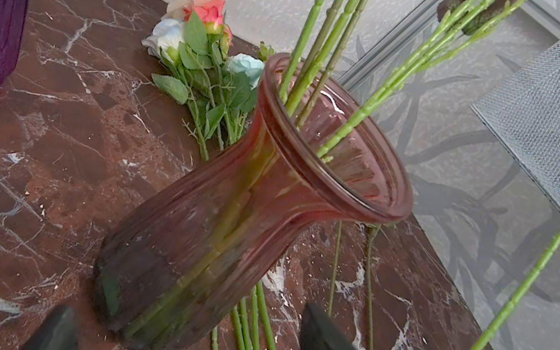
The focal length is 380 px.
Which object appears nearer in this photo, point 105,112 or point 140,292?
point 140,292

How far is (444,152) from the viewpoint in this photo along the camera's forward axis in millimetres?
903

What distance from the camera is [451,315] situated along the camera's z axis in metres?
0.712

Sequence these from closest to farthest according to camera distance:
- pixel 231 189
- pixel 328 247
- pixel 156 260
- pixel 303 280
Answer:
pixel 231 189 → pixel 156 260 → pixel 303 280 → pixel 328 247

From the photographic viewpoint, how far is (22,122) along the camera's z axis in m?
0.304

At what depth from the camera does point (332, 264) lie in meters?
0.549

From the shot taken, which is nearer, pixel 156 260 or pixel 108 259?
pixel 156 260

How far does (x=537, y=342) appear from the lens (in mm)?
789

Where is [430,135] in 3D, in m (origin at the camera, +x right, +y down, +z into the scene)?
(0.312, -0.087, 0.925)

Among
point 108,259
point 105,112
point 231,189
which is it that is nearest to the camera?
point 231,189

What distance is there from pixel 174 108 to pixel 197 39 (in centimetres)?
9.9

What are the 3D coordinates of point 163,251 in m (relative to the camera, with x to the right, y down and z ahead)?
(-0.076, 0.046, 0.245)

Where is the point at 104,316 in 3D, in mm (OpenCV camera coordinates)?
(-128, 97, 273)

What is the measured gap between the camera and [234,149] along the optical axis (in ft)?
0.744

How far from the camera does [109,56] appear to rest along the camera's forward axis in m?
0.436

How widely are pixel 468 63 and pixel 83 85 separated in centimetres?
79.6

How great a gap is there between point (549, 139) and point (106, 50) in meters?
0.756

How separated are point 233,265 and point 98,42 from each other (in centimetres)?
34.8

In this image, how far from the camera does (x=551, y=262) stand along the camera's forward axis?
785 millimetres

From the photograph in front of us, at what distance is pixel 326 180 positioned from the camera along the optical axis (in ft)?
0.568

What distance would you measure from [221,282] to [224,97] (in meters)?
0.311

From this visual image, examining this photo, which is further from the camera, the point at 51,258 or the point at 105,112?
the point at 105,112

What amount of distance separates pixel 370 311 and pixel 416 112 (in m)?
0.531
